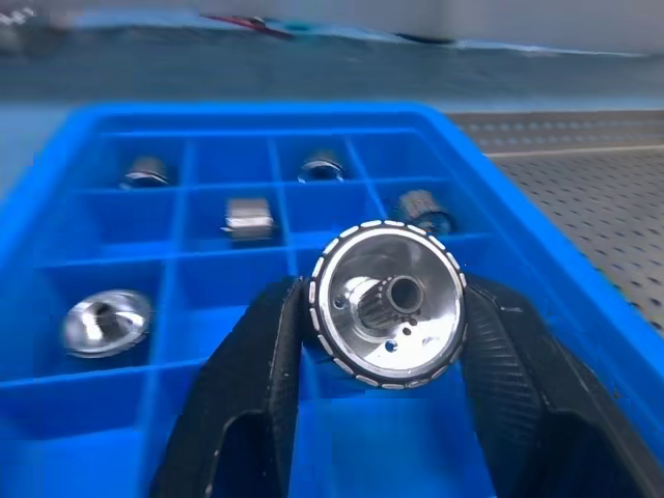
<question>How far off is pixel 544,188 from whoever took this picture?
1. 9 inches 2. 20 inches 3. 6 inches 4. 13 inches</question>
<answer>4.</answer>
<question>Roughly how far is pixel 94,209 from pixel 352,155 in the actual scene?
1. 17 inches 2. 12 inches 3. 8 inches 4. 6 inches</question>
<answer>4.</answer>
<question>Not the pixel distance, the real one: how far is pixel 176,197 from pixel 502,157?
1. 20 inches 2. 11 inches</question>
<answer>2.</answer>
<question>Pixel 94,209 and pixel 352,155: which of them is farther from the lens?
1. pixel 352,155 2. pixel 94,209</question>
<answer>1.</answer>
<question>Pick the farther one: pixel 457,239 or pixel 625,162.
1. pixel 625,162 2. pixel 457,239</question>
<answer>1.</answer>
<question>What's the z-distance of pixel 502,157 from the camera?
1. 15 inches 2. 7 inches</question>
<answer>1.</answer>
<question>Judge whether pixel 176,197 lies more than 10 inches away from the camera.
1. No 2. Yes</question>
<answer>1.</answer>
